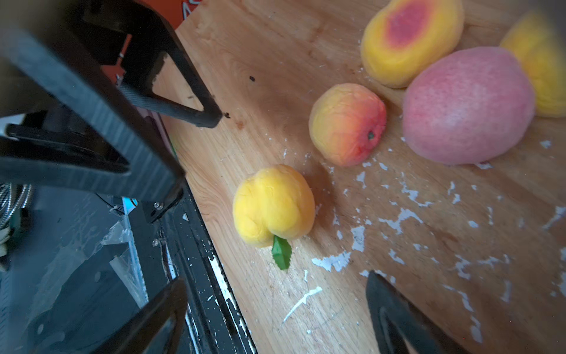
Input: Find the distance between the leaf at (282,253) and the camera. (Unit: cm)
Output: about 16.9 cm
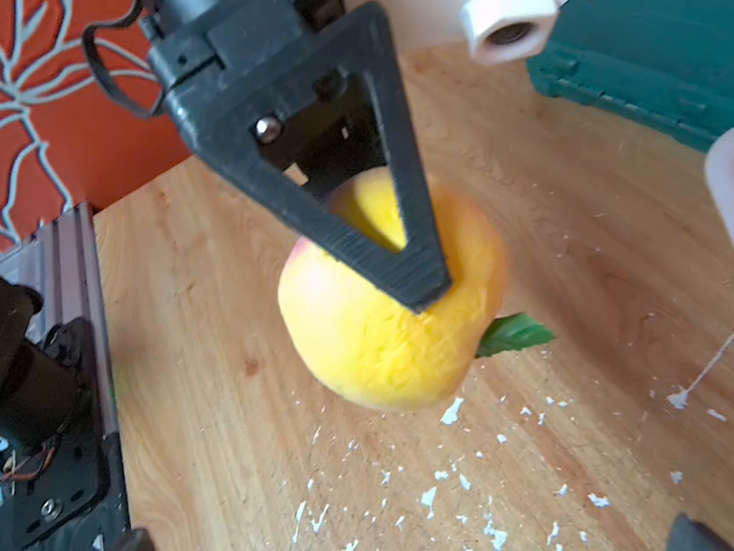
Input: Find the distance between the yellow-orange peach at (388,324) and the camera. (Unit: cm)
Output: about 16.0 cm
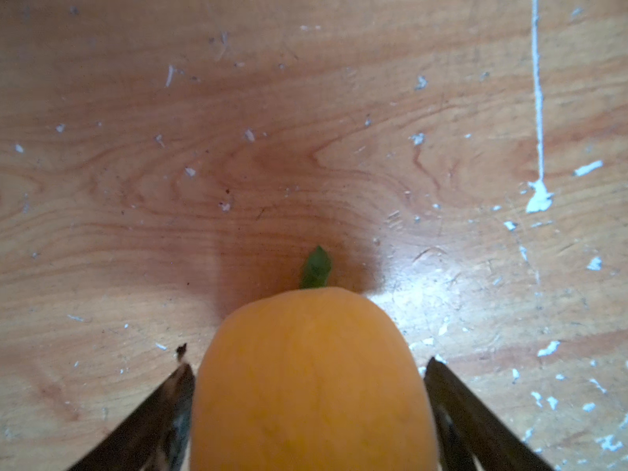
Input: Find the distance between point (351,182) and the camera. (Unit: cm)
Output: about 10.5 cm
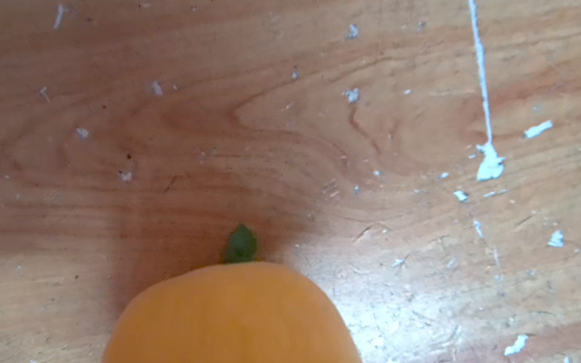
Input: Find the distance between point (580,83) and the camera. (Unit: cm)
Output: about 15.2 cm
